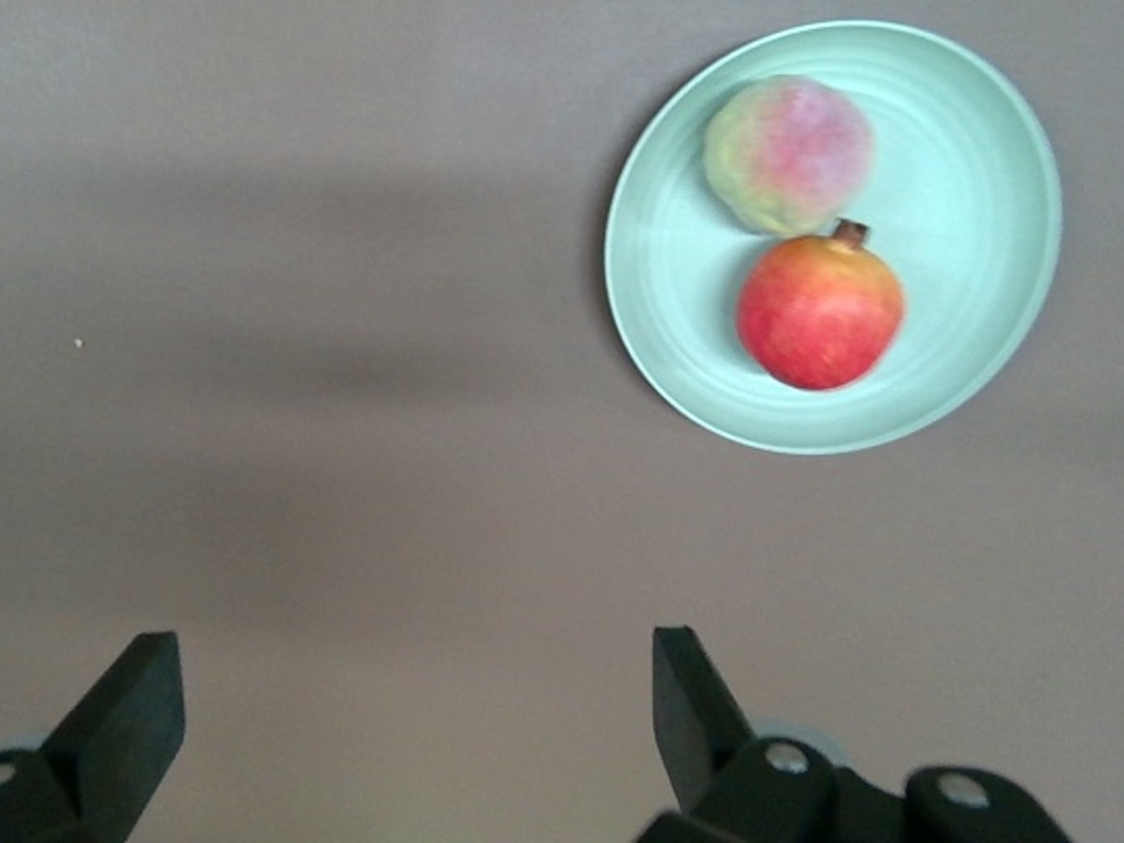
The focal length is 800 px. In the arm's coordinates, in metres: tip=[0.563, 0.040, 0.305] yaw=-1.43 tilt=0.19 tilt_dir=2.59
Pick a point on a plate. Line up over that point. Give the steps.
Plate: pixel (972, 164)
Where the gripper would land: (511, 315)
Error right in the image: about 0.238 m
Error up in the image: about 0.083 m
Image right, in the arm's axes = (cos(yaw), sin(yaw)) = (cos(-1.43), sin(-1.43)) = (0.140, -0.990)
Image up, in the arm's axes = (-sin(yaw), cos(yaw)) = (0.990, 0.140)
Move = error right * image right + error up * image up = 0.238 * (0.140, -0.990) + 0.083 * (0.990, 0.140) = (0.115, -0.224) m
Goal = tip + move = (0.563, 0.040) + (0.115, -0.224) = (0.678, -0.184) m
Distance to move = sqrt(0.115^2 + (-0.224)^2) = 0.252 m
Lined up before the move (within 0.02 m)? 0.252 >= 0.02, so no
